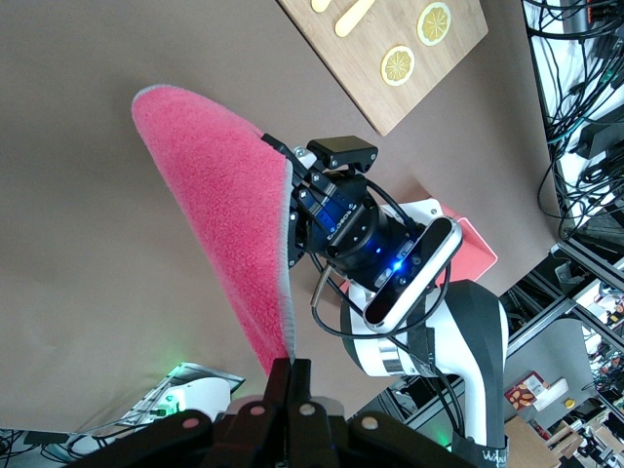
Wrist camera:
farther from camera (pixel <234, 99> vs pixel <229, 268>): pixel <234, 99>
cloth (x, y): <219, 219>
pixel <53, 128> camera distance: 0.461 m
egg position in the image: egg not found
